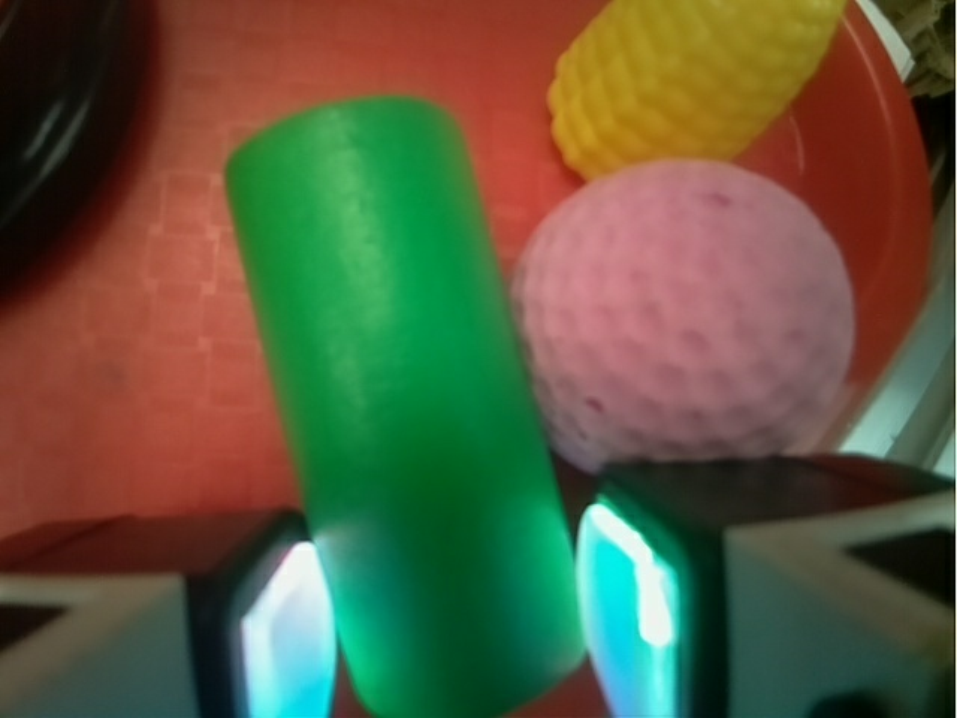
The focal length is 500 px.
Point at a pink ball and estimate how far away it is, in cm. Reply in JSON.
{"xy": [682, 298], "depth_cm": 4.7}
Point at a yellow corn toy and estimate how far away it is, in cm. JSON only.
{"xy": [663, 78], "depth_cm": 6.0}
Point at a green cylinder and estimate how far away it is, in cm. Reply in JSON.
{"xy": [416, 442], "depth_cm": 4.6}
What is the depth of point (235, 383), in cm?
7.1
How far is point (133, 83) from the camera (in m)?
0.069
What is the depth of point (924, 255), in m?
0.077
